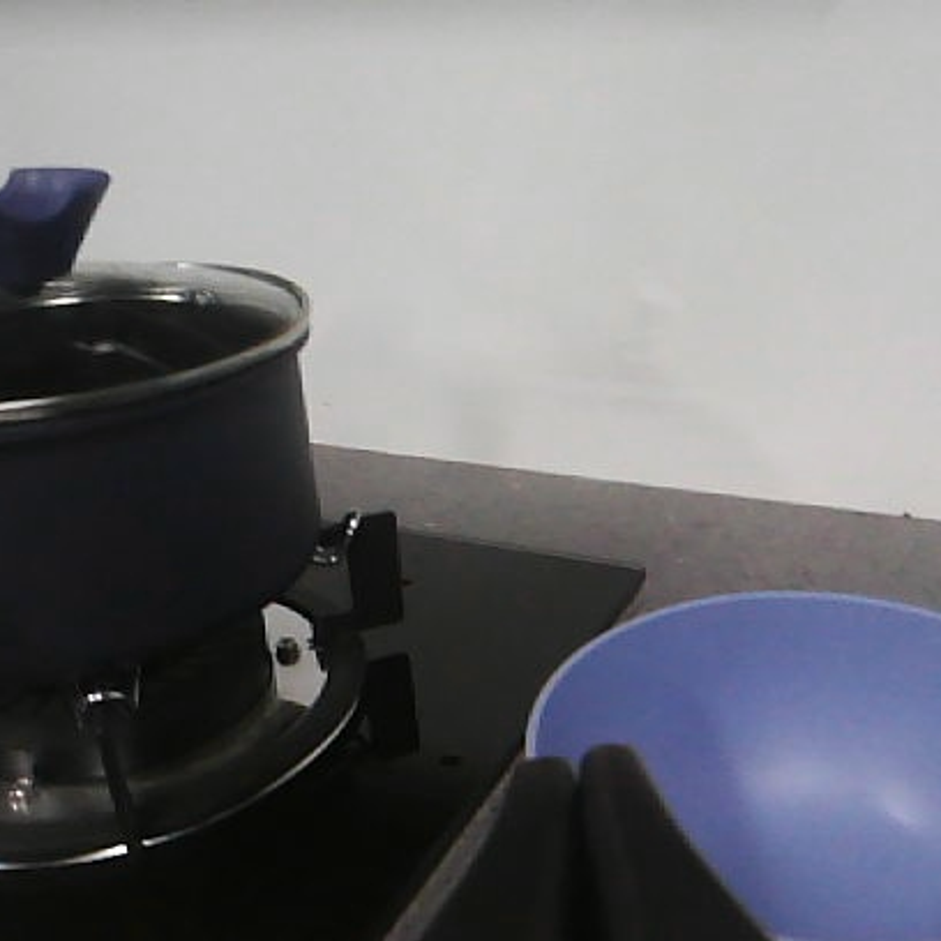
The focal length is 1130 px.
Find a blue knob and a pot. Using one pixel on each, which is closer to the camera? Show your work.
Blue knob: at (14, 236), depth ~ 34.6 cm
Pot: at (77, 485), depth ~ 30.8 cm
Compare the depths: 30.8 < 34.6
Answer: pot
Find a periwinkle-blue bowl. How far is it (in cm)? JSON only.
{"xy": [919, 801], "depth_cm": 34.2}
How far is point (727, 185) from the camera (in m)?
0.542
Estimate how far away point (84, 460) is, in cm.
30.5
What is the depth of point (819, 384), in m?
0.564
